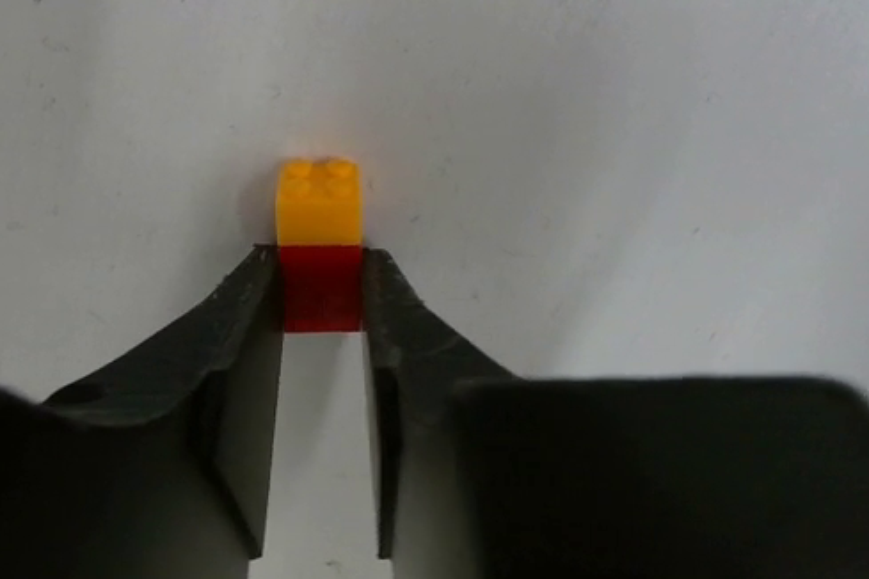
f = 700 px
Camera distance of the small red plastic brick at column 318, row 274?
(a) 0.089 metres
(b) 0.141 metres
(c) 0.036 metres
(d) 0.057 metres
b
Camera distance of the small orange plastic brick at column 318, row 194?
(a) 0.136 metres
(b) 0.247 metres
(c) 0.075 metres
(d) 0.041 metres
a
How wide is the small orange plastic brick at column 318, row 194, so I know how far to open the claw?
0.016 metres.
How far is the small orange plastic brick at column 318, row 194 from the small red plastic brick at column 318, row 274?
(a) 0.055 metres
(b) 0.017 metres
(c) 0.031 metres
b
